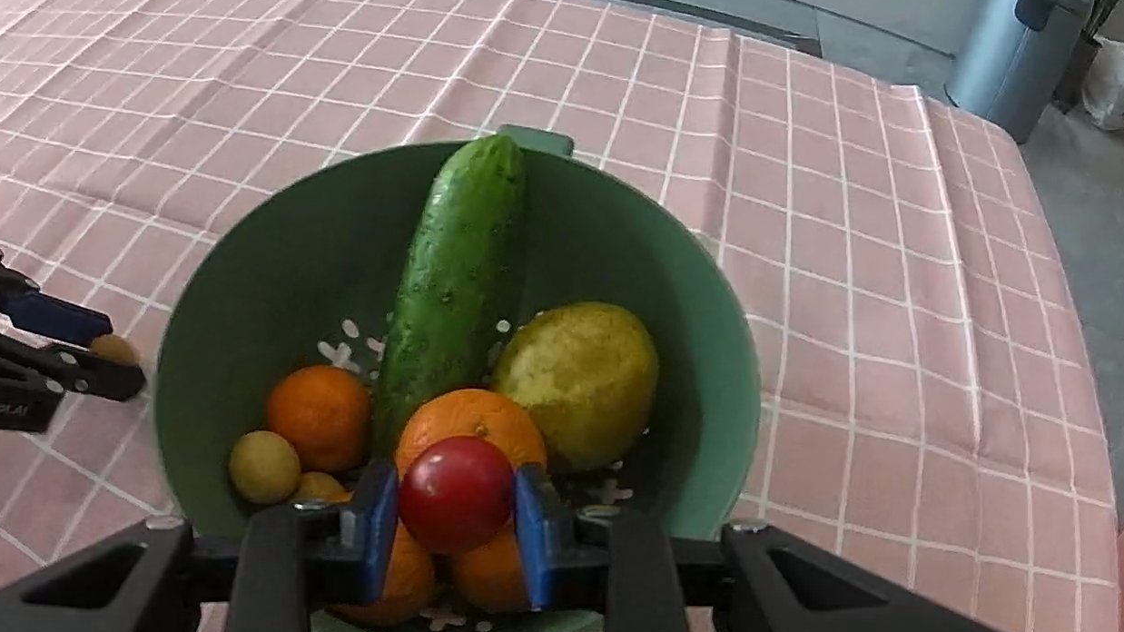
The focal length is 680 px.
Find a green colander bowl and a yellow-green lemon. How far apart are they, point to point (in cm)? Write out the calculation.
Green colander bowl: at (724, 360), depth ≈ 21.5 cm
Yellow-green lemon: at (582, 382), depth ≈ 21.9 cm
Difference across the image ≈ 4.9 cm
Depth difference = 21.9 - 21.5 = 0.4 cm
Total distance = sqrt(difference across the image^2 + depth difference^2) = sqrt(4.9^2 + 0.4^2) = 4.9 cm
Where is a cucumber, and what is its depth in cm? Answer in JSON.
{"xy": [459, 269], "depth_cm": 23.3}
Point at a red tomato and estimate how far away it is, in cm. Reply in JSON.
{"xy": [457, 493], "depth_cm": 14.3}
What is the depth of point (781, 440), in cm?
26.6
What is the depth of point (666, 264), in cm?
24.1
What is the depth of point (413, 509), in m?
0.146
